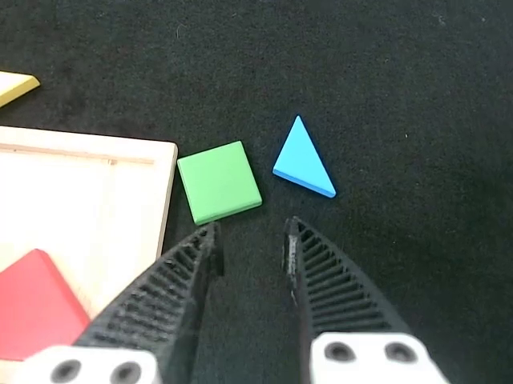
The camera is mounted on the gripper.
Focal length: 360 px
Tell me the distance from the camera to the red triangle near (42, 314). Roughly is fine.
About 7 inches.

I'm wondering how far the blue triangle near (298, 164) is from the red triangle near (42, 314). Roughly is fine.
About 6 inches.

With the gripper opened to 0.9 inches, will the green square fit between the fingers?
No.

